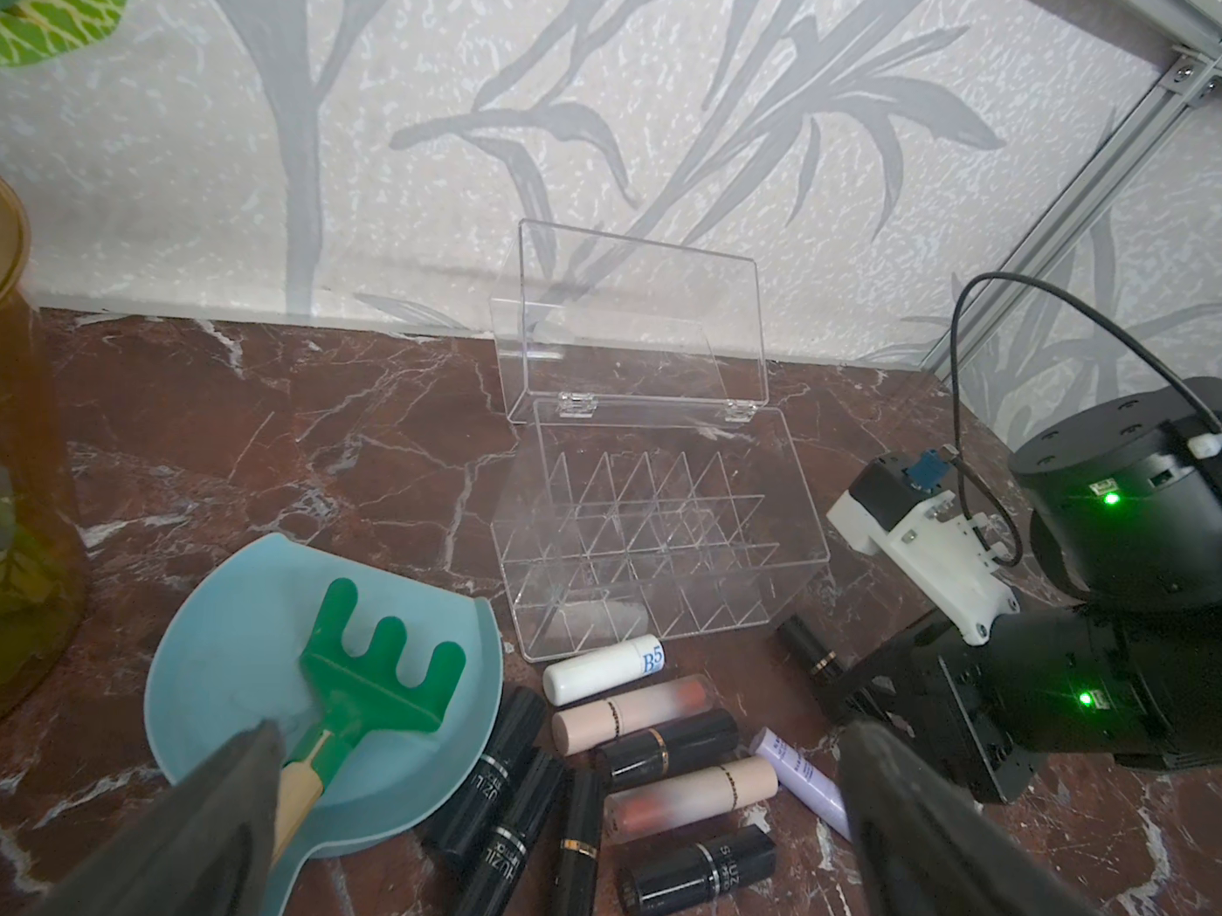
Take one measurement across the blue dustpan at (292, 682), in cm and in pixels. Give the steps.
Real size ≈ 14.2 cm
Opposite edges: (205, 578), (413, 825)
Apparent size = √((413 - 205)² + (825 - 578)²) = 323 px
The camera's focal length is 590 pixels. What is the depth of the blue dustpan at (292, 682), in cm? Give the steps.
Distance = focal length × real size / apparent size = 590 × 14.2 / 323 = 25.9 cm
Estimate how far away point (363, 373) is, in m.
0.431
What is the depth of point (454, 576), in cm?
34.0
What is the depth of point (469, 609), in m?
0.324
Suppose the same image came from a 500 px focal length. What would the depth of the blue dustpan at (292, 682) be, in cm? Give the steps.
Distance = focal length × real size / apparent size = 500 × 14.2 / 323 = 22.0 cm
